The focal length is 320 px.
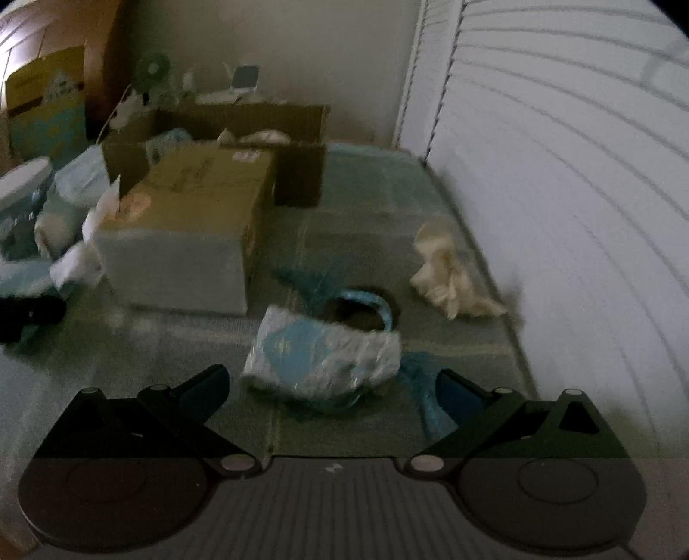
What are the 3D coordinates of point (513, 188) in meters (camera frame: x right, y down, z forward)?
(0.149, -0.090, 0.231)

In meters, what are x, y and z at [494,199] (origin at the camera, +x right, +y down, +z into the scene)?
(0.147, -0.089, 0.263)

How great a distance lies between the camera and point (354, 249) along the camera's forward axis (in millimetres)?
244

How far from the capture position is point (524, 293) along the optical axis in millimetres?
211

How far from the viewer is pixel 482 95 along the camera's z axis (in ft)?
0.901

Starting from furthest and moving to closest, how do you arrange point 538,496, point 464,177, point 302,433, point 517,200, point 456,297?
point 464,177 → point 517,200 → point 456,297 → point 302,433 → point 538,496

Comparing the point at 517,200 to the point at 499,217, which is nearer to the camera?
the point at 517,200

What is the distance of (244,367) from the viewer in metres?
0.153

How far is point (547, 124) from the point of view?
0.576 feet

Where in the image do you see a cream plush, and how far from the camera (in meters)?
(448, 272), 0.195 meters

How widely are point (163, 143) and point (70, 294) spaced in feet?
0.493

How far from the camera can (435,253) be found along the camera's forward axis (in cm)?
18.9

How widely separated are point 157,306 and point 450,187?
348 millimetres

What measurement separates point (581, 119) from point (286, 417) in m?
0.252

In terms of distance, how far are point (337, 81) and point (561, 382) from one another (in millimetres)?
939

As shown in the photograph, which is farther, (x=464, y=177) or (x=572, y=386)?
(x=464, y=177)

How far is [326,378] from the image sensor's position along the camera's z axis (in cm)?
13.9

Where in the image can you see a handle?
(386,313)

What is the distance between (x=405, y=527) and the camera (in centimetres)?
3.9
